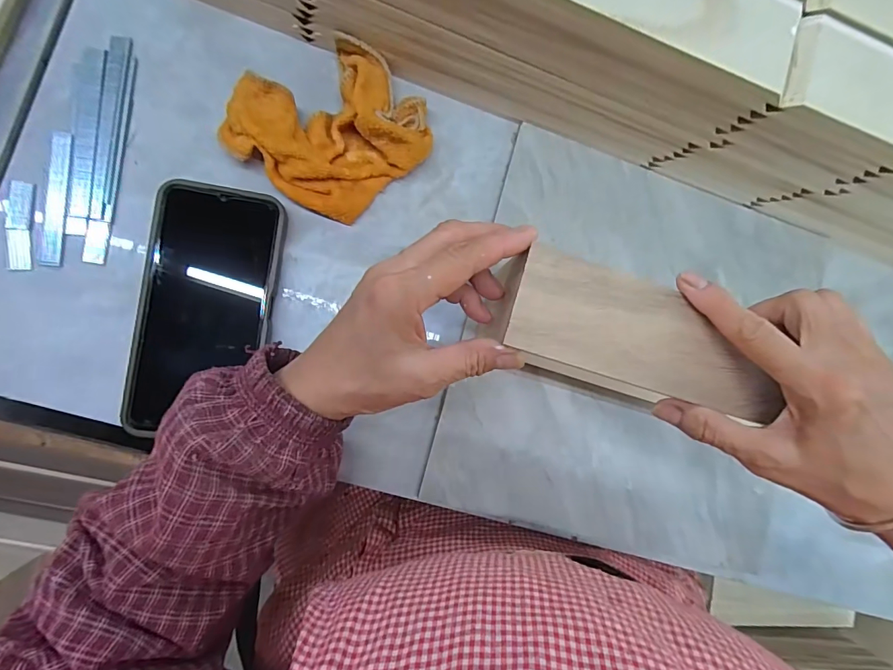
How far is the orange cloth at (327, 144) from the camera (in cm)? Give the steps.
Opposite edges: (243, 73), (371, 204)
Real size ~ 12.9 cm
Apparent size = sqrt((371 - 243)**2 + (204 - 73)**2) = 183 px
Focal length ~ 420 px
Distance from the camera = focal length * real size / apparent size = 420 * 12.9 / 183 = 29.6 cm
